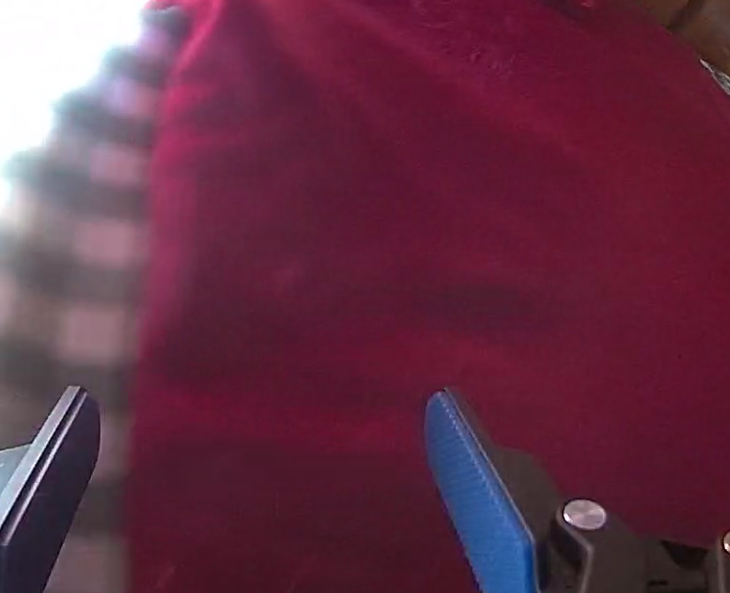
Judging by eye, pixel (610,177) is 9.7 inches from the camera.
Judging by eye, pixel (207,329) is 5.9 inches from the camera.
Judging by eye, pixel (645,187) is 10.1 inches from the camera.
Judging by eye, pixel (97,558) is 4.6 inches from the camera.
Judging by eye, pixel (362,362) is 6.3 inches from the camera.
Judging by eye, pixel (133,536) is 4.8 inches from the camera.
The 3D distance between pixel (133,536) and pixel (610,177) comes to 9.2 inches.
The segment joining pixel (645,187) and pixel (362,362) has a length of 7.1 inches.
